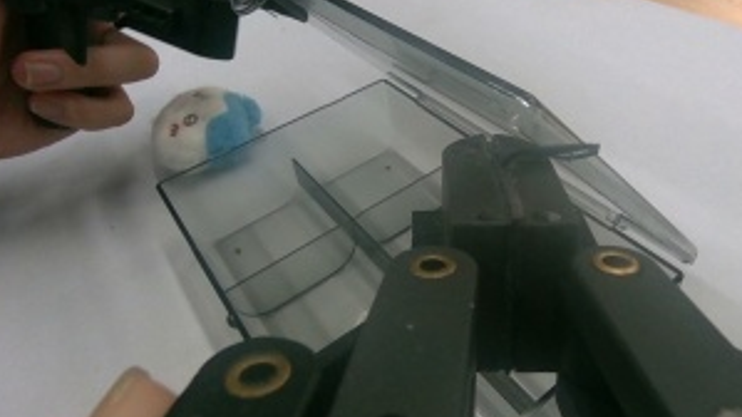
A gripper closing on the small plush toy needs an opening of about 6 centimetres.
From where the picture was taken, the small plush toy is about 30 centimetres away.
